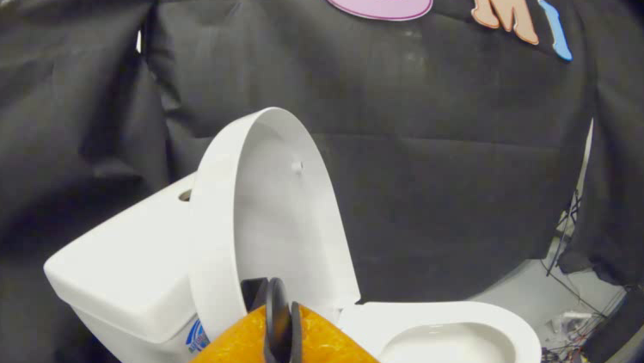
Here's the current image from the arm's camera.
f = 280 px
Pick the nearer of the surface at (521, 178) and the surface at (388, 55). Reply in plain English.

That would be the surface at (388, 55).

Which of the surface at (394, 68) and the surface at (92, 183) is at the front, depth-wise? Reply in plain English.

That's the surface at (92, 183).

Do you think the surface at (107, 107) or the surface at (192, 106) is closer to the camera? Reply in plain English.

It looks like the surface at (107, 107) is nearer.

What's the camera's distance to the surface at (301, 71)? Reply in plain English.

Approximately 555 millimetres.

